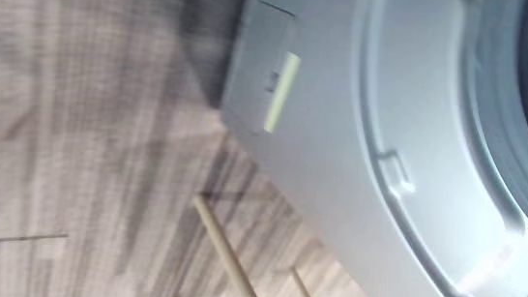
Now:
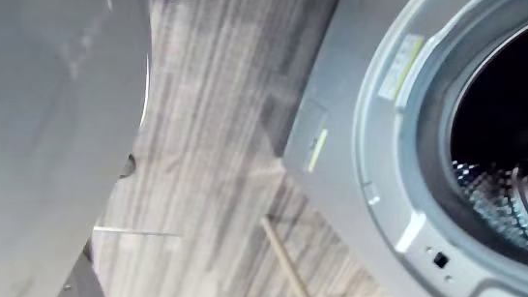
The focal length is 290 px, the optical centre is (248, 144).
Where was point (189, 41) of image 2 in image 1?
out of view
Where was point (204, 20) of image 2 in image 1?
out of view
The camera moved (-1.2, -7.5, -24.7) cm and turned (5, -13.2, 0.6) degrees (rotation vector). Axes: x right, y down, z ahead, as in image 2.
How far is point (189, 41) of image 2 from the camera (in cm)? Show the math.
In image 1: out of view, so can't triangulate
Depth by eye ≈ 63.7 cm
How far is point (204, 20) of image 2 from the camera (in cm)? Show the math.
In image 1: out of view, so can't triangulate
Depth by eye ≈ 62.7 cm
